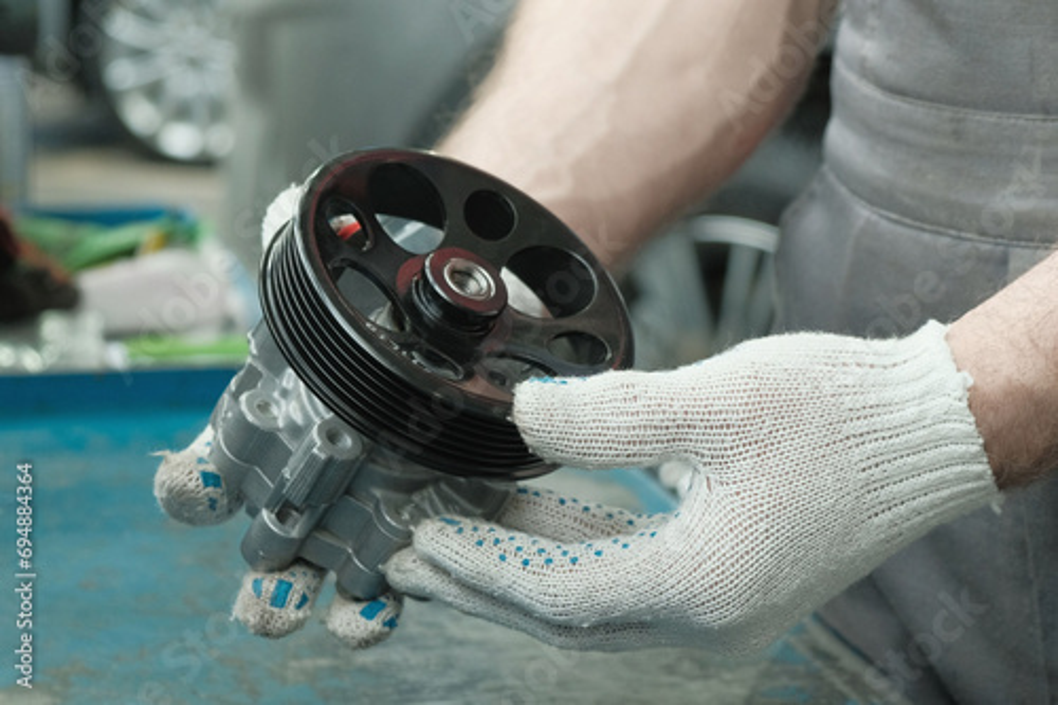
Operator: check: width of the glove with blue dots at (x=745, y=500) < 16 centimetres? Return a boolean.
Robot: True
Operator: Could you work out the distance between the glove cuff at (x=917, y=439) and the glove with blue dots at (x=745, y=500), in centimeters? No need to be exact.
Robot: 7 centimetres.
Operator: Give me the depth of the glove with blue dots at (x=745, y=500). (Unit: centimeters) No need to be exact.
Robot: 71 centimetres.
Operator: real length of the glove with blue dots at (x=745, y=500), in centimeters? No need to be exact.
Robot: 21 centimetres.
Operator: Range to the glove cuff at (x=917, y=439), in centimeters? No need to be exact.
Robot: 72 centimetres.
